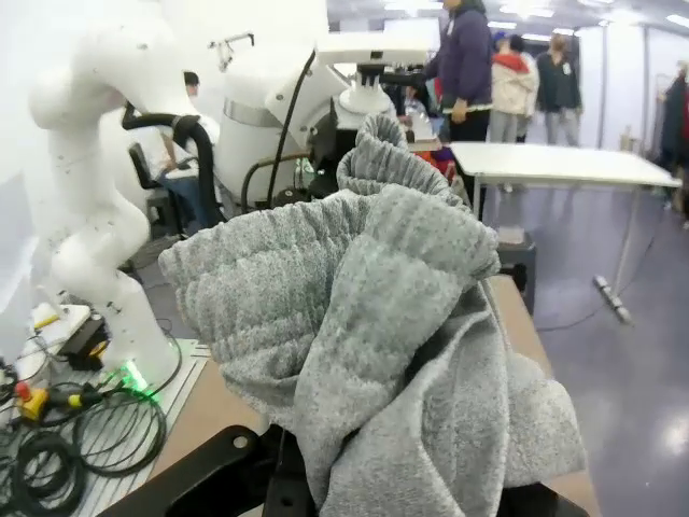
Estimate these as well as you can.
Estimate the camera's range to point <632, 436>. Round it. The depth is 118 cm.
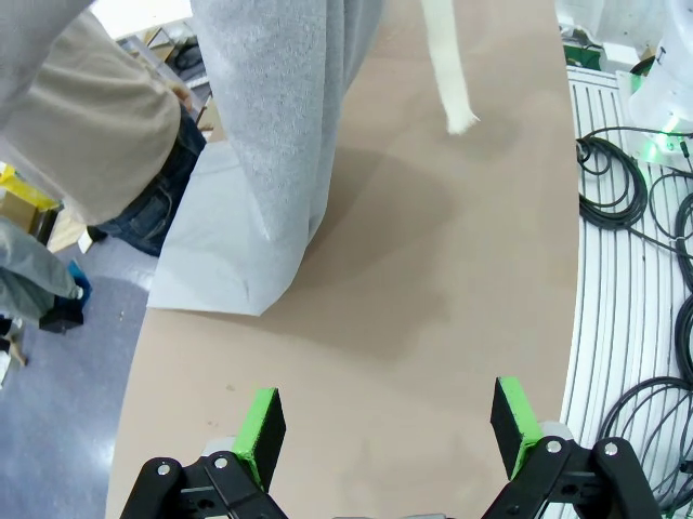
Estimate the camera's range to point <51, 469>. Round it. The depth is 144 cm.
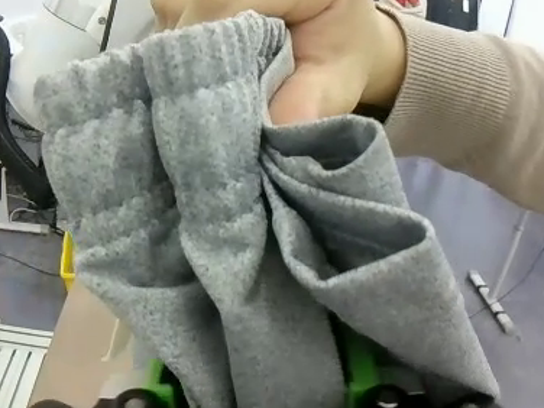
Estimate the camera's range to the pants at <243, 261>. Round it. The depth is 10 cm.
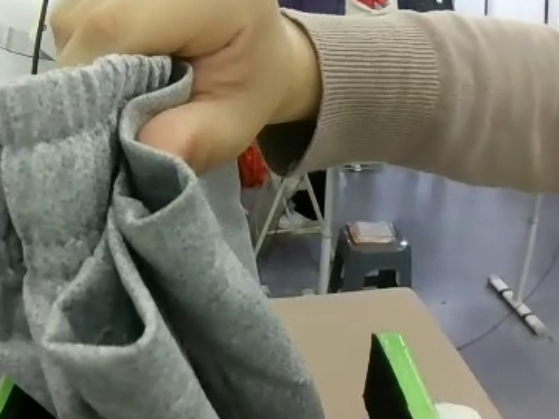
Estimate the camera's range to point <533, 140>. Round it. The depth is 29 cm.
